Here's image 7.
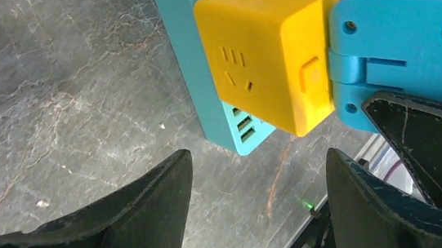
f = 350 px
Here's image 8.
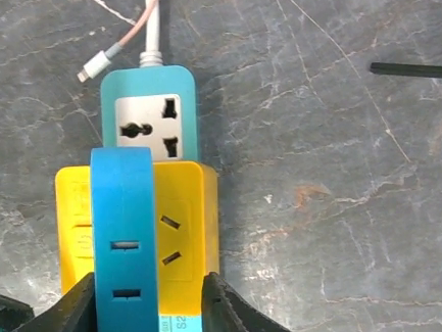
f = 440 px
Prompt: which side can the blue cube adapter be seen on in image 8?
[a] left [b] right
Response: [a] left

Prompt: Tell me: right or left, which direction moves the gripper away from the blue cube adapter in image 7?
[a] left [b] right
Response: [a] left

